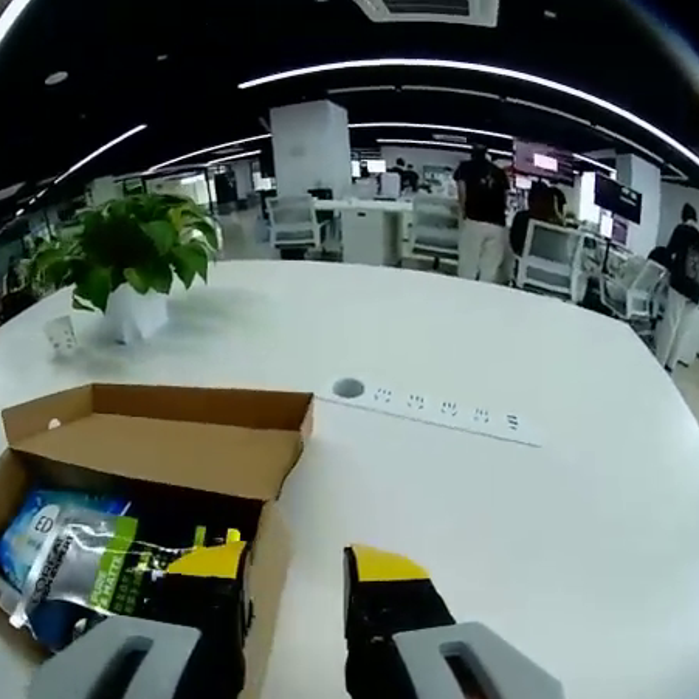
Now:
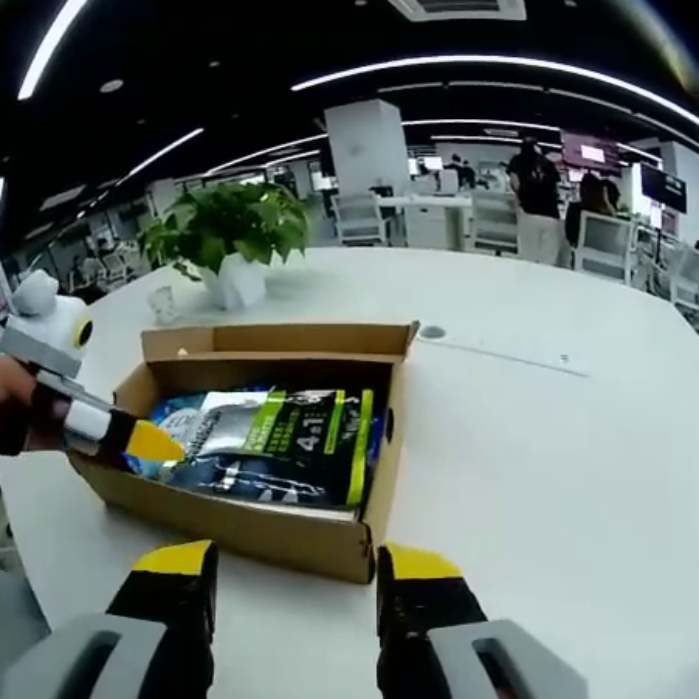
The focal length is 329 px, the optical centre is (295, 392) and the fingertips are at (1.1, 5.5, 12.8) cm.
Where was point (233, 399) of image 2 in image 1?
[89, 511]
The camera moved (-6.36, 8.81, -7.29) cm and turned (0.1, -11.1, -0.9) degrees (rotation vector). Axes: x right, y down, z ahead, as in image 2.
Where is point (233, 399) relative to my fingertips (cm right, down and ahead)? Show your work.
In image 1: (89, 511)
Lens distortion: too large to triangulate
Estimated depth ≈ 30.4 cm
Right of the camera = (x − centre x) × depth / focal length = (233 − 295) × 30.4 / 329 = -5.7 cm
Down from the camera = (y − centre y) × depth / focal length = (399 − 392) × 30.4 / 329 = 0.6 cm
From the fingertips = (right, down, depth) − fingertips = (-5.7, 0.6, 30.4) − (1.1, 5.5, 12.8) = (-6.8, -4.9, 17.6) cm
Between the fingers? no
